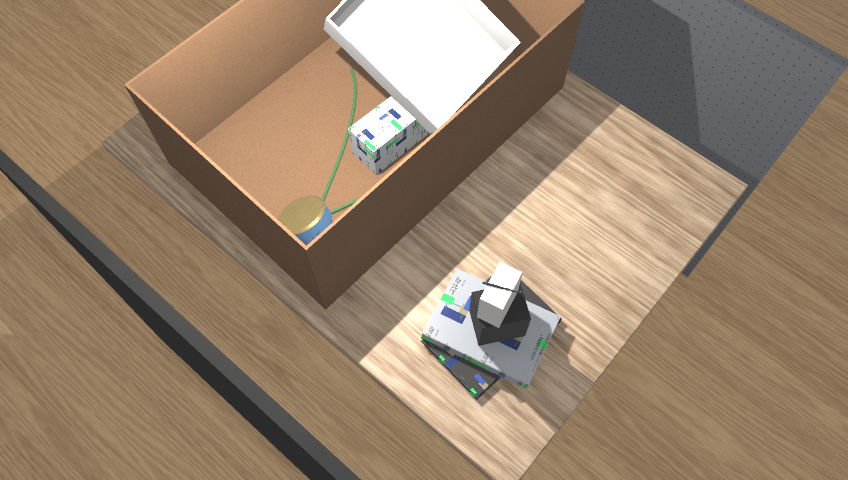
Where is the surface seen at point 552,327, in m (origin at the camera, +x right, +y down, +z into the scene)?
(0.195, 0.133, 1.167)

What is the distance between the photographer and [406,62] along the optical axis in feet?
4.219

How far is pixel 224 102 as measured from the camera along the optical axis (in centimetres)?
134.9

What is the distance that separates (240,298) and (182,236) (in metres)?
0.259

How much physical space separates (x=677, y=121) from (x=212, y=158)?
3.206 feet

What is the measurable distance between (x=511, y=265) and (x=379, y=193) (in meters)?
0.286

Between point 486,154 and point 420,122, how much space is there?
131 millimetres

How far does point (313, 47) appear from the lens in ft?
4.739

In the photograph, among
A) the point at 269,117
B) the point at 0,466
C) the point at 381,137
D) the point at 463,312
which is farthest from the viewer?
the point at 0,466

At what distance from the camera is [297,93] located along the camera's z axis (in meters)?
1.407

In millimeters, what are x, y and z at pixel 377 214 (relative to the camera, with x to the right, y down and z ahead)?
(-68, -38, 1133)

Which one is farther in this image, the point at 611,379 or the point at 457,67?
the point at 611,379

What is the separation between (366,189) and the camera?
131.7 centimetres

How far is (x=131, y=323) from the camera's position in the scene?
202.1cm

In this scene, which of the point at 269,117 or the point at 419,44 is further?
the point at 269,117

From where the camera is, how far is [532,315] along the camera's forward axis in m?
1.176

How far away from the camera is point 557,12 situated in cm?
127.7
